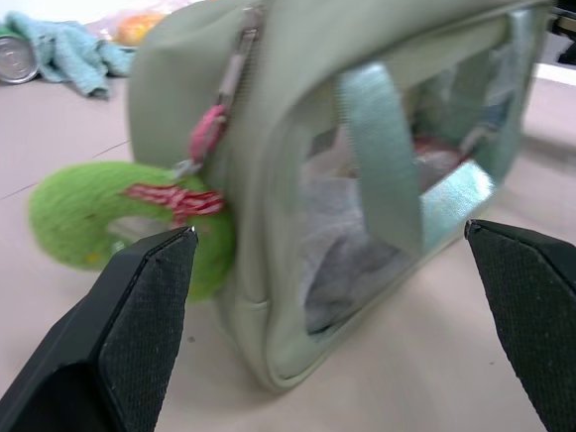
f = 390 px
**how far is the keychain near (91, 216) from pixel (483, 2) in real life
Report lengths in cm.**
15.5

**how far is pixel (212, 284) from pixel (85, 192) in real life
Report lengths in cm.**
5.5

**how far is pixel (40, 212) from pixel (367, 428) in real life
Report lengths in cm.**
15.3

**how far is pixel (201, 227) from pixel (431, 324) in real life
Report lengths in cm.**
14.2

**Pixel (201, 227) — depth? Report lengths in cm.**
13.5

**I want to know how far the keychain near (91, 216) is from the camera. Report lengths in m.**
0.131

